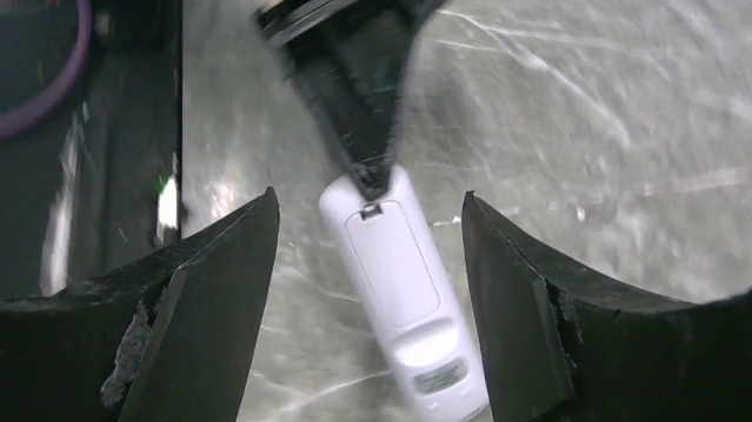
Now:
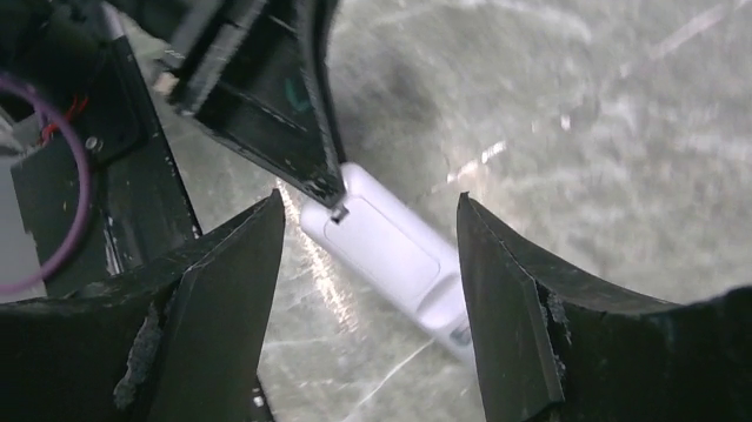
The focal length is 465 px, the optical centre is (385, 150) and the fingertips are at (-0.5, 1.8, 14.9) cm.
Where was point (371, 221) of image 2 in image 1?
[397, 230]
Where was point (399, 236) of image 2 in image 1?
[415, 256]
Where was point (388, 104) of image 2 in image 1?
[423, 122]
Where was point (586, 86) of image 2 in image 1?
[610, 188]
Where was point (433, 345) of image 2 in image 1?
[383, 377]
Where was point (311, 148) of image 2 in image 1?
[375, 133]
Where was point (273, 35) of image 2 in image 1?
[383, 8]
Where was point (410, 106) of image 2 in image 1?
[442, 133]
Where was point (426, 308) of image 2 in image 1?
[406, 341]
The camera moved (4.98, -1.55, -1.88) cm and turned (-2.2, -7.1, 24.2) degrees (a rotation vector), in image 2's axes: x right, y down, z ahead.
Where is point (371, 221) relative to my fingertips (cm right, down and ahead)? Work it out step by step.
In image 1: (397, 230)
Lens distortion: small
Without the rotation = (397, 230) rotated by (2.2, 7.1, -24.2) degrees = (482, 189)
Parallax in x = 482 - 371 = 111 px
Pixels from centre = 482 - 385 = 97 px
Depth = (focal length * move right - pixels from centre * move ahead) / parallax = (465 * 4.98 - 97 * (-1.88)) / 111 = (2315.7 - (-182.36)) / 111 = 2498.06 / 111 = 22.5 cm
Right of the camera = (x - centre x) * depth / focal length = (371 - 385) * 22.5 / 465 = -0.7 cm
Down from the camera = (y - centre y) * depth / focal length = (221 - 150) * 22.5 / 465 = 3.4 cm
From the fingertips = (right, down, depth) - fingertips = (-0.7, 3.4, 22.5) - (-0.5, 1.8, 14.9) = (-0.2, 1.6, 7.6) cm
Between the fingers? no
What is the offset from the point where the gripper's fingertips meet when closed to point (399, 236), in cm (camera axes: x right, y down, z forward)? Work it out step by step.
In image 1: (415, 256)
Lens distortion: small
Without the rotation = (415, 256) rotated by (2.2, 7.1, -24.2) degrees = (510, 206)
Parallax in x = 510 - 399 = 111 px
Pixels from centre = 510 - 385 = 125 px
Depth = (focal length * move right - pixels from centre * move ahead) / parallax = (465 * 4.98 - 125 * (-1.88)) / 111 = (2315.7 - (-235)) / 111 = 2550.7 / 111 = 23.0 cm
Right of the camera = (x - centre x) * depth / focal length = (399 - 385) * 23.0 / 465 = 0.7 cm
Down from the camera = (y - centre y) * depth / focal length = (236 - 150) * 23.0 / 465 = 4.3 cm
From the fingertips = (right, down, depth) - fingertips = (0.7, 4.3, 23.0) - (-0.5, 1.8, 14.9) = (1.2, 2.5, 8.1) cm
Between the fingers? no
